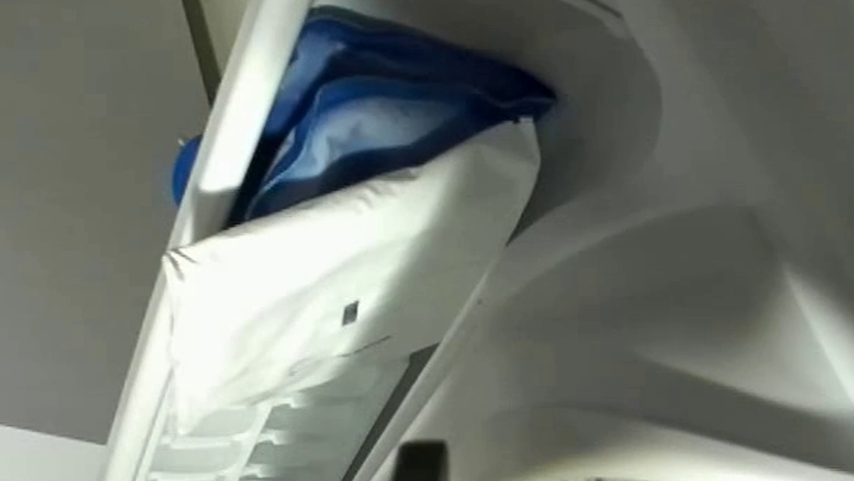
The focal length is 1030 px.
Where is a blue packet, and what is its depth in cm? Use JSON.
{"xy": [393, 100], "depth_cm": 35.6}
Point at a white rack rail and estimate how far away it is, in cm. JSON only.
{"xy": [672, 459], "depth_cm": 18.3}
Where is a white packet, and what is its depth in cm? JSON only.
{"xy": [363, 255], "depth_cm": 35.2}
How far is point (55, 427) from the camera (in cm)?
69.0
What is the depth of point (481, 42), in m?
0.396
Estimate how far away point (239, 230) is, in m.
0.329
